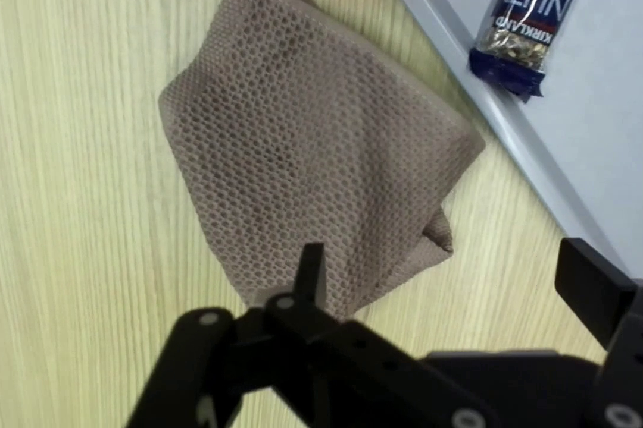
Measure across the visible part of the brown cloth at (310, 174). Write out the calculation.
Real span ≈ 19.1 cm
Endpoints: (171, 83), (442, 260)
Apparent span = √((442 − 171)² + (260 − 83)²) = 324 px
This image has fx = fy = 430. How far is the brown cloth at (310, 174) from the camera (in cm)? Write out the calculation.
Depth = focal length × real span / apparent span = 430 × 19.1 / 324 = 25.3 cm
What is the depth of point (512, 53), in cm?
23.1
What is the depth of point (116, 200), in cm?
29.4
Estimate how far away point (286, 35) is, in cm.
24.0
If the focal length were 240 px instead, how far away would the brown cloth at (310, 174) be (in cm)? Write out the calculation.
Depth = focal length × real span / apparent span = 240 × 19.1 / 324 = 14.1 cm
